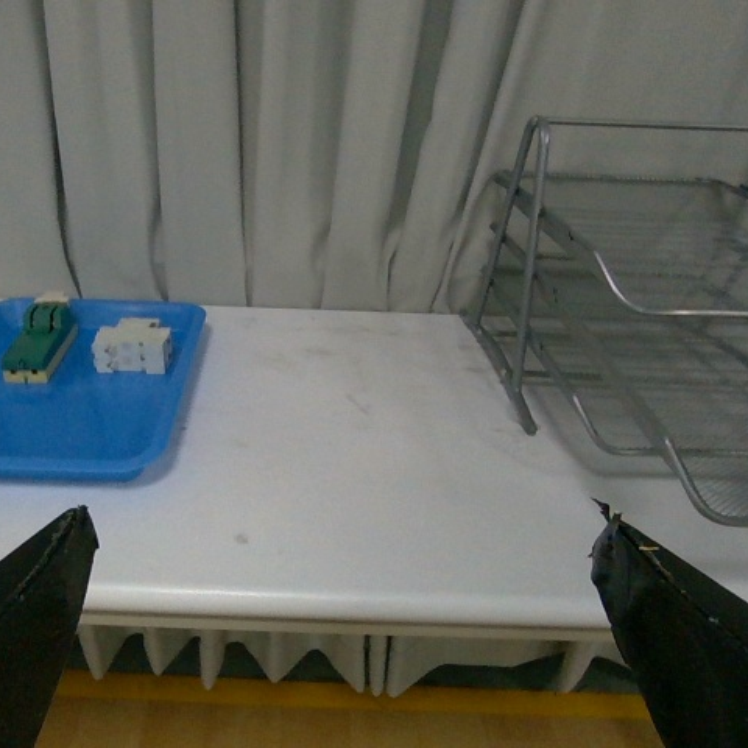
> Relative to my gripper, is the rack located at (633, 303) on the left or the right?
right
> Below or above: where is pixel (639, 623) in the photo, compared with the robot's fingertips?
below
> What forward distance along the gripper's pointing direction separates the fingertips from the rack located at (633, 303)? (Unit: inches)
13.5 in
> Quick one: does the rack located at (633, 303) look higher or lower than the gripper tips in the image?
higher
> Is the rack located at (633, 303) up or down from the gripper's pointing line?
down
